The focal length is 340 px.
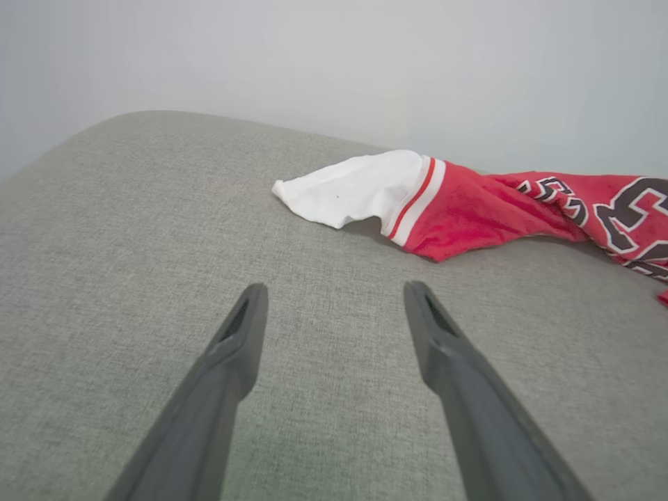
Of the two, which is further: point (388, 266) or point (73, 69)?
point (73, 69)

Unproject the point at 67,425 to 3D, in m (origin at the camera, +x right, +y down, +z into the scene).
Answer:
(-0.114, 0.075, 0.146)

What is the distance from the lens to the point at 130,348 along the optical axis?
0.173 metres

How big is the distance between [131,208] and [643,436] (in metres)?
0.341

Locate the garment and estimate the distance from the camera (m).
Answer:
(520,208), 0.249 m

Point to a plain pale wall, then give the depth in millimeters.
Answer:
(312,62), 475 millimeters

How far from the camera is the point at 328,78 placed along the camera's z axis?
487mm

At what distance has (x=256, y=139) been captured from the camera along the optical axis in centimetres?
34.6

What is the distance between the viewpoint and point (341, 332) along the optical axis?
193 mm

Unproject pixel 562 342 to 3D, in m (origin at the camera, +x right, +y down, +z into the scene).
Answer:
(0.138, 0.055, 0.205)

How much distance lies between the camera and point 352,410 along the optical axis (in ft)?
0.547

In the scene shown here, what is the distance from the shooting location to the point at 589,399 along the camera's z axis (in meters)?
0.182

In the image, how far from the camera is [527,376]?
0.612 ft

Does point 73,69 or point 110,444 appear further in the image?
point 73,69

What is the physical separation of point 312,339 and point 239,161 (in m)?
0.192

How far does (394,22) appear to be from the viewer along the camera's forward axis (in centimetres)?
43.1

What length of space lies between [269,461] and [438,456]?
76 millimetres

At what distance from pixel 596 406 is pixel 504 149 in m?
0.444

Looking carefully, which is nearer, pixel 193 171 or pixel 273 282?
pixel 273 282
